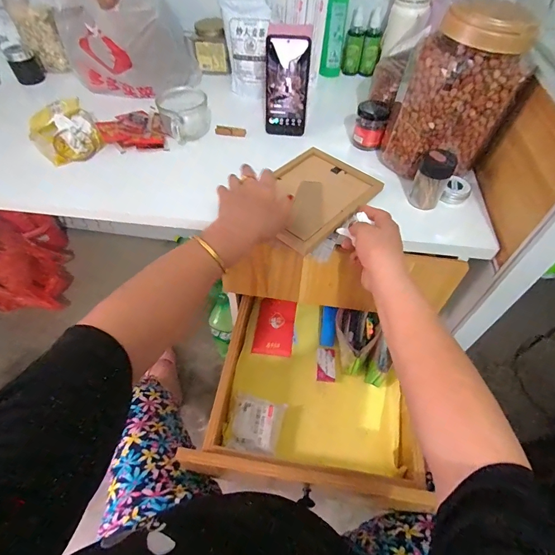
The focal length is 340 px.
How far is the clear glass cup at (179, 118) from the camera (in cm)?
65.2
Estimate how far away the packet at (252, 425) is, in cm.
62.9
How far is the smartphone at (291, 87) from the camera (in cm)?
63.6
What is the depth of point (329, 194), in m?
0.549
